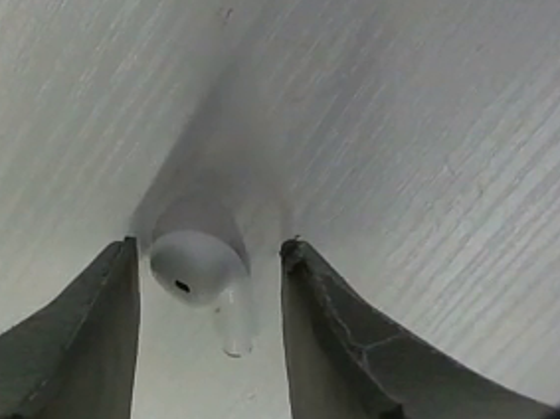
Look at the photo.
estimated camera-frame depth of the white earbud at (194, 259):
146 millimeters.
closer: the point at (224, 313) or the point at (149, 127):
The point at (149, 127).
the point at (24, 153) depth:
141 millimeters.
